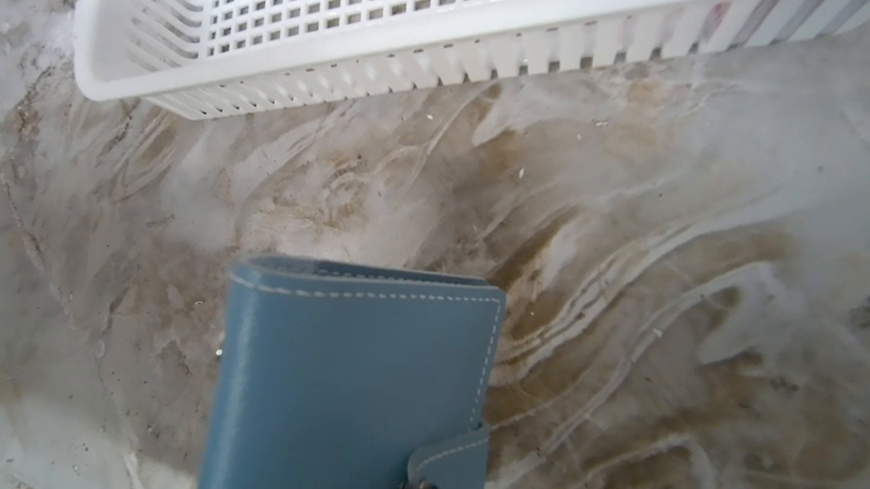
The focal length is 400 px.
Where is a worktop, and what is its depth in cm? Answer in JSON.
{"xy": [660, 298], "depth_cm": 11.7}
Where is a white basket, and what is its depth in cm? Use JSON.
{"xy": [289, 69], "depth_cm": 12.1}
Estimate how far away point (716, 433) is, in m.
0.110
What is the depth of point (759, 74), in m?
0.114
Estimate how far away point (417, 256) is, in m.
0.144
